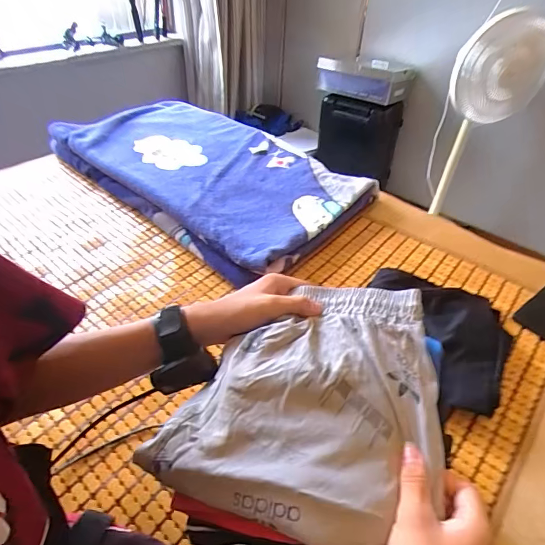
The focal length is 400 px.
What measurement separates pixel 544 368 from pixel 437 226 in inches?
16.31

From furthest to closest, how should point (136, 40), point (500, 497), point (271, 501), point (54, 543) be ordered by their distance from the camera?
point (136, 40)
point (500, 497)
point (54, 543)
point (271, 501)

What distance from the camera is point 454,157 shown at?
69.23 inches

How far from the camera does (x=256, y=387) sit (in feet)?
1.21

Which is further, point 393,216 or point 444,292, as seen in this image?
point 393,216

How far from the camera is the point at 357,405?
363mm

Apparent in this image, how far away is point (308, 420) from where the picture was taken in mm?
351

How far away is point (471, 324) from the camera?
0.74 metres

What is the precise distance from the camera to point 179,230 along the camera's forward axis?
3.105ft

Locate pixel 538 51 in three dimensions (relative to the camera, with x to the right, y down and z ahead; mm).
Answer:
(865, -719, 1292)

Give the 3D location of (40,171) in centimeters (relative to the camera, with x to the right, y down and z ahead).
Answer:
(-69.4, -30.3, 118.8)

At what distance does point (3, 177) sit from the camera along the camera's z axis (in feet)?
3.83

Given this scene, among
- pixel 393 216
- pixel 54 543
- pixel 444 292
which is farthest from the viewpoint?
pixel 393 216

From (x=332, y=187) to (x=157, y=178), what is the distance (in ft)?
1.52

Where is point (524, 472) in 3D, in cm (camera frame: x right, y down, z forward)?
(36.8, 29.2, 58.1)

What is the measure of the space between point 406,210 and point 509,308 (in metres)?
0.39

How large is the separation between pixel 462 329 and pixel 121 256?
2.437 feet

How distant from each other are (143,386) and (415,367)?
1.568ft

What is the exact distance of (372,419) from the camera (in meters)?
0.36

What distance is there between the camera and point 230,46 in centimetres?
213.5

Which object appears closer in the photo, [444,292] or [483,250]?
[444,292]

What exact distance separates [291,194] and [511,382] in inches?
25.09

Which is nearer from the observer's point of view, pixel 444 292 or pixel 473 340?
pixel 473 340
